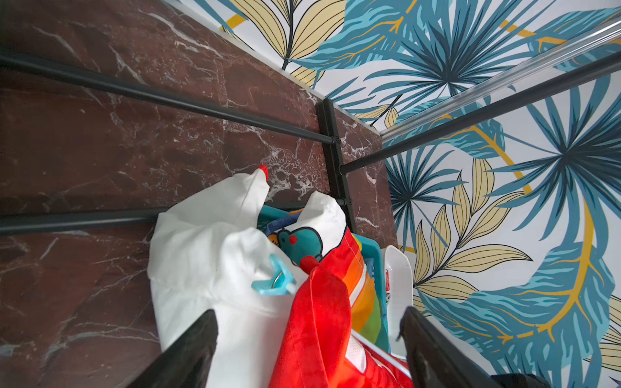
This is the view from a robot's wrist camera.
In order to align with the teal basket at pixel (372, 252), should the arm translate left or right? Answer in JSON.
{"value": "right"}
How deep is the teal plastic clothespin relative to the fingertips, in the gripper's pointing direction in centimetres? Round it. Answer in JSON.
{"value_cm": 8}
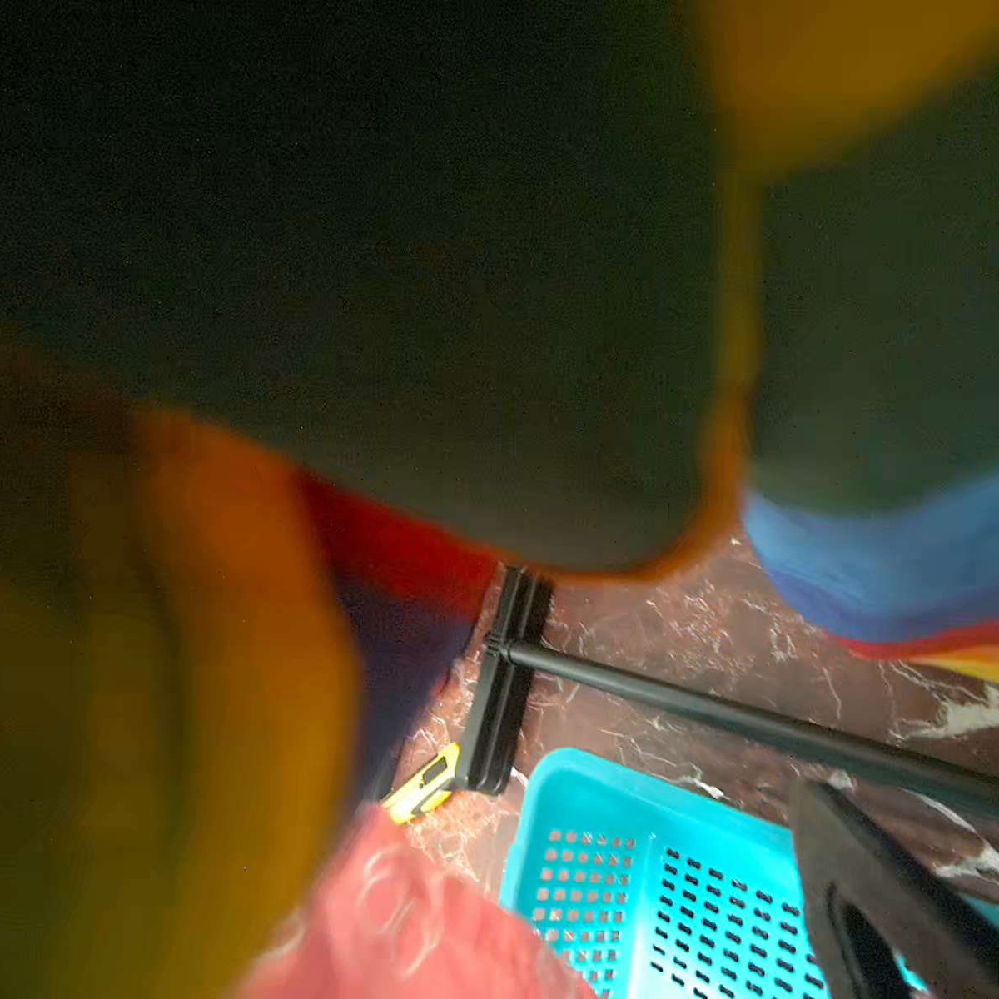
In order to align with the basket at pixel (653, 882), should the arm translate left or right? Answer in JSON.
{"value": "right"}
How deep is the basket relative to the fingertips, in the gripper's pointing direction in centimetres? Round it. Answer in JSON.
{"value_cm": 17}
